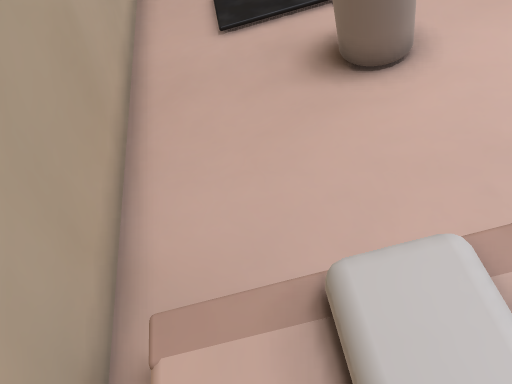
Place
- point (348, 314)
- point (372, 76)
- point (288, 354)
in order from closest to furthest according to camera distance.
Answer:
point (348, 314)
point (288, 354)
point (372, 76)

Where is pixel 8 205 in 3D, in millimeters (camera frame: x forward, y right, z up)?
(293, -157, -9)

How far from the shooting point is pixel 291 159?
48.5 cm

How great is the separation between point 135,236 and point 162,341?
18.1 centimetres

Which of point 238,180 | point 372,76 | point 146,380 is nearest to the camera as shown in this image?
point 146,380

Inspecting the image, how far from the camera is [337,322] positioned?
0.846ft

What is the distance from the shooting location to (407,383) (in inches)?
8.59

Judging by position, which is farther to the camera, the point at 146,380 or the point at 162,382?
the point at 146,380

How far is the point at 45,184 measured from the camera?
34.6 cm

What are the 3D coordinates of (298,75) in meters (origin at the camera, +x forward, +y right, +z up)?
(0.583, 0.054, 0.147)

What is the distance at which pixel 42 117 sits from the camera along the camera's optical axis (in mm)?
369

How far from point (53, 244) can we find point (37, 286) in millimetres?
41

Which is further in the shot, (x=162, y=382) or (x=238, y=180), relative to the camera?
(x=238, y=180)

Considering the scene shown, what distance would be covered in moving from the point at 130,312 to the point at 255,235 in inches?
5.08

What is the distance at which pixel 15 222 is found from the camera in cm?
29.6

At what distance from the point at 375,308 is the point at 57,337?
8.24 inches

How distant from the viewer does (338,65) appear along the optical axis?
57.9cm

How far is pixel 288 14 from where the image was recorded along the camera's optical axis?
2.279 ft

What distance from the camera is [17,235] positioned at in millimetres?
294

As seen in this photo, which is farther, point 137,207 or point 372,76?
point 372,76

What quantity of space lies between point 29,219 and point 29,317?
0.067 metres

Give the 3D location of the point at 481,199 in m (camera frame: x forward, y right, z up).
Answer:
(0.400, 0.195, -0.006)

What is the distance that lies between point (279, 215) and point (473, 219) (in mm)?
168
